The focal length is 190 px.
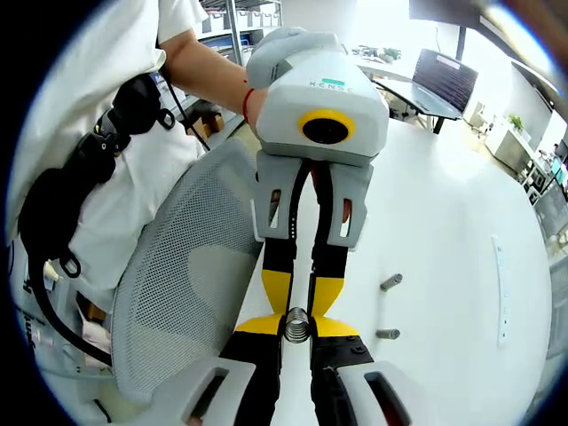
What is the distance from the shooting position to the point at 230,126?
65.59 inches

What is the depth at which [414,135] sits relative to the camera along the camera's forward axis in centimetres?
49.8

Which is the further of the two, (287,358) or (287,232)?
(287,358)

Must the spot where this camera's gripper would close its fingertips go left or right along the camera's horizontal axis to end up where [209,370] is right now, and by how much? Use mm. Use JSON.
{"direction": "left", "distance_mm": 34}

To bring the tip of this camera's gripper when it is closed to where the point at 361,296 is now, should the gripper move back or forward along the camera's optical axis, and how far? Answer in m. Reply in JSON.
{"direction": "forward", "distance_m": 0.144}

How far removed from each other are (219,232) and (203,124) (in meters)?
1.698

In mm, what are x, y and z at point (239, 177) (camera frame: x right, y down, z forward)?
(-94, -87, 312)

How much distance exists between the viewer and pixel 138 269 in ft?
0.578

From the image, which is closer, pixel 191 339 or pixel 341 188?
pixel 341 188

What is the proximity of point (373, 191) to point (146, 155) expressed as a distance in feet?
1.319

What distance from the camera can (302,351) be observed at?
234mm

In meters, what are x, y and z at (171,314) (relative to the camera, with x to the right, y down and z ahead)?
(-0.169, 0.122, 0.202)

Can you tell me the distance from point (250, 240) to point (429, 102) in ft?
2.677

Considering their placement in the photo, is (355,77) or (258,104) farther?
(258,104)

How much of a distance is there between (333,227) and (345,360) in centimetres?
8.4

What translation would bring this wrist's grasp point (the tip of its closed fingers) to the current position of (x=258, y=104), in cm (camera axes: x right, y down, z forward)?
(-3.5, -17.1, 1.4)

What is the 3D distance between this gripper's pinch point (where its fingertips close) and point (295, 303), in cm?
15.7

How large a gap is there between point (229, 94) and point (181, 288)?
26.2cm

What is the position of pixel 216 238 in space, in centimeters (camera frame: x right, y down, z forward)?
(-12.4, 1.8, 28.6)

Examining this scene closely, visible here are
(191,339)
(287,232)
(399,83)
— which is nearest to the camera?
(287,232)

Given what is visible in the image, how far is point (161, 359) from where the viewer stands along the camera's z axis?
15.3cm

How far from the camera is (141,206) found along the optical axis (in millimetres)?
153

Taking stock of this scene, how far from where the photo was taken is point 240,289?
31.2cm

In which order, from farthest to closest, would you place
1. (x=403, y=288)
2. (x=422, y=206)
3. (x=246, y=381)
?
(x=422, y=206), (x=403, y=288), (x=246, y=381)

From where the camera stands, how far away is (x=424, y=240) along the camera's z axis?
12.18 inches

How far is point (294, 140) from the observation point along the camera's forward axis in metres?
0.100

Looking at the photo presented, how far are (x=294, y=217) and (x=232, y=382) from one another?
0.107m
